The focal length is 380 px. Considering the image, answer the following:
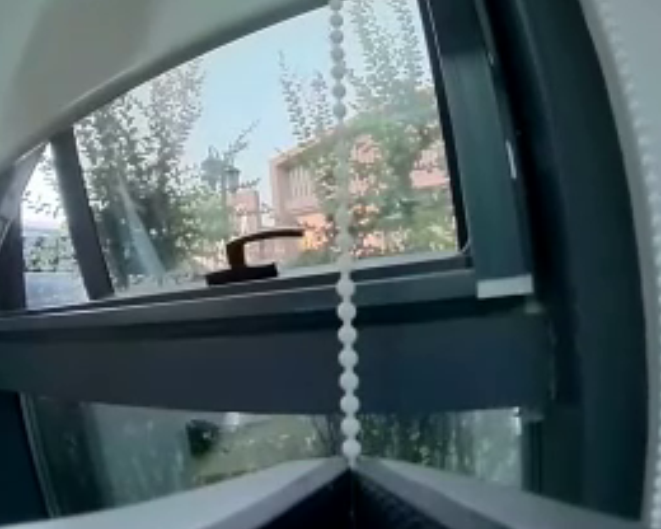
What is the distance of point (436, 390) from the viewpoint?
23.5cm

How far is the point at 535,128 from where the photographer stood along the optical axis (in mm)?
189

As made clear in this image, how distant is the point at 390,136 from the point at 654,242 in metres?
0.353

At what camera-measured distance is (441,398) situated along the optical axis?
23.4 cm

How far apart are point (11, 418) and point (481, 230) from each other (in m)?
0.712

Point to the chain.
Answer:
(344, 263)

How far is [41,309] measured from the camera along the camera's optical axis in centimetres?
37.8

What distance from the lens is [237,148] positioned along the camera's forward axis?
52.7cm

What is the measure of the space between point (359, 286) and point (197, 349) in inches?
5.83

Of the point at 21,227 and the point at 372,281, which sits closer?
the point at 372,281

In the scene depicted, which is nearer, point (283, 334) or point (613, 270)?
point (613, 270)

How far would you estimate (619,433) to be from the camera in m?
0.150

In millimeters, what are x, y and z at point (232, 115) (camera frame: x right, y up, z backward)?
(-141, 213, -525)

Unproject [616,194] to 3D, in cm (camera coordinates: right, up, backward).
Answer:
(13.6, 3.4, -15.4)

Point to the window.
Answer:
[278, 199]

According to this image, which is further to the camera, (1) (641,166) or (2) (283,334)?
(2) (283,334)

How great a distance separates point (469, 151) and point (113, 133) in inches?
24.81

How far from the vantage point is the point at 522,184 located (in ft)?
0.677

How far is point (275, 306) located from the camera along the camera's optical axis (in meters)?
0.255
